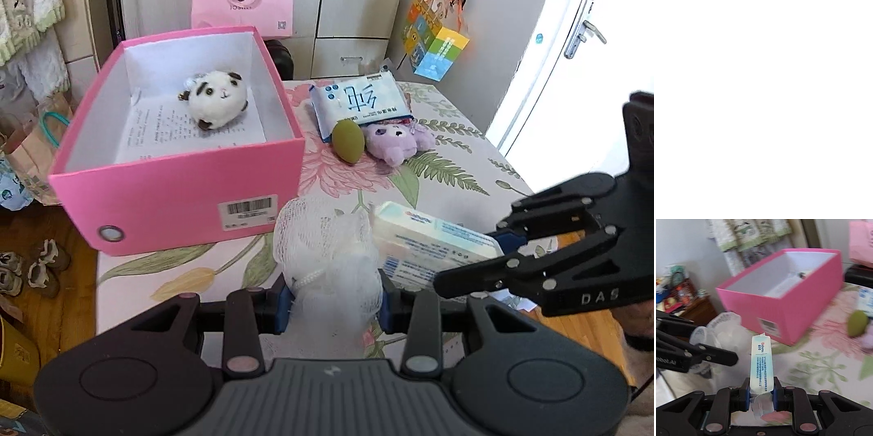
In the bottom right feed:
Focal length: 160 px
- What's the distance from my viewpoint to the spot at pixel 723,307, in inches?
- 67.2 in.
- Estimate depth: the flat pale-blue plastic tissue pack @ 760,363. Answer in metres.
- 0.137 m.
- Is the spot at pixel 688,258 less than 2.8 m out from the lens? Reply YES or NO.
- YES.
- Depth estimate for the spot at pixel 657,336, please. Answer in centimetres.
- 14.2 cm.
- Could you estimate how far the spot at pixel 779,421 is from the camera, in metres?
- 0.194 m.
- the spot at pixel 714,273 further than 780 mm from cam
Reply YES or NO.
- YES.
